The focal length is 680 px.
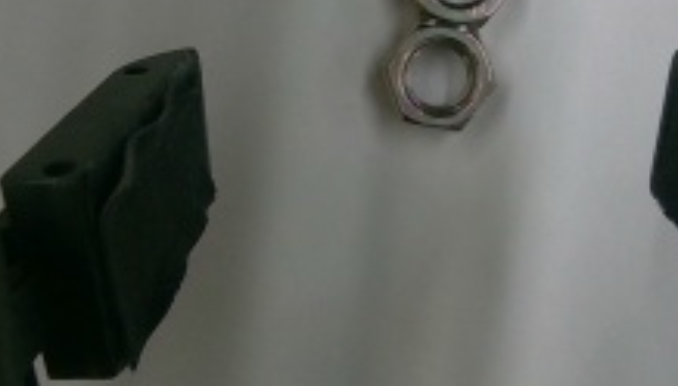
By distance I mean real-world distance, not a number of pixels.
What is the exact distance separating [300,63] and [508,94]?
1.82 inches

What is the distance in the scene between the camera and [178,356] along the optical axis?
0.534ft

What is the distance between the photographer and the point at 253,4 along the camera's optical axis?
0.15 m

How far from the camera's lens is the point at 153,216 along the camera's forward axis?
0.09 meters

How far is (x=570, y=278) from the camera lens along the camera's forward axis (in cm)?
15.1

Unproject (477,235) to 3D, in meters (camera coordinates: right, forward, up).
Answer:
(0.031, 0.151, -0.009)

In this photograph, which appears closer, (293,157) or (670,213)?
(670,213)

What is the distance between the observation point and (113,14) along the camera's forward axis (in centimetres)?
14.9

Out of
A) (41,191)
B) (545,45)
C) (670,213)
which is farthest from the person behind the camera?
(545,45)

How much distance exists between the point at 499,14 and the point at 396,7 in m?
0.02

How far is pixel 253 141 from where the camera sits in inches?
5.96

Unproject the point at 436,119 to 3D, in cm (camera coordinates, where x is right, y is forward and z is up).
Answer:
(2.1, 13.9, 1.5)

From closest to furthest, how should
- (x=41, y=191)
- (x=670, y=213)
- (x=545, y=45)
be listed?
(x=41, y=191) < (x=670, y=213) < (x=545, y=45)

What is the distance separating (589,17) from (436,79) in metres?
0.04

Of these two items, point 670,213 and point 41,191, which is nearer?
point 41,191

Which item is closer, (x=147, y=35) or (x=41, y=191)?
(x=41, y=191)

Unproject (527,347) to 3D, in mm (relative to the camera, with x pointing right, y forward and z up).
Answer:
(43, 155, -35)

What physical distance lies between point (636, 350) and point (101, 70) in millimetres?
136

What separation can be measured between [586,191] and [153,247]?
0.10 meters

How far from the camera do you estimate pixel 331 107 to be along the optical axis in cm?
14.8

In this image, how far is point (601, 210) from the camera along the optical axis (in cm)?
14.8

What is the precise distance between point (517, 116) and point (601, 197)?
26 millimetres

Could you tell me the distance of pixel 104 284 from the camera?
8.0cm
